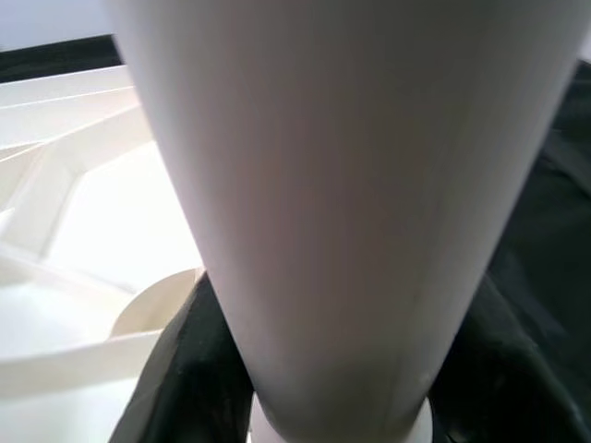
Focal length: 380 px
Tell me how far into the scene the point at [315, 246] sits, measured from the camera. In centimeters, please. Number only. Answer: 5.1
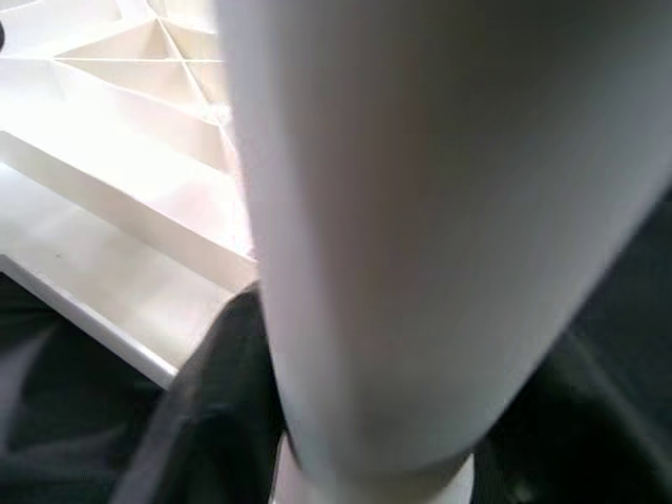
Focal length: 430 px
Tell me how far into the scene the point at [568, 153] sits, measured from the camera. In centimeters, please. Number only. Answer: 4.2
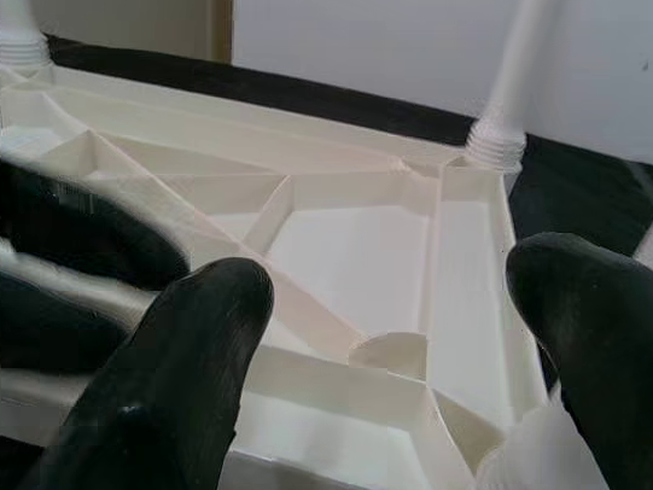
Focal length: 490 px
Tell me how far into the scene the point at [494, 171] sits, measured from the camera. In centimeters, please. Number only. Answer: 35.0
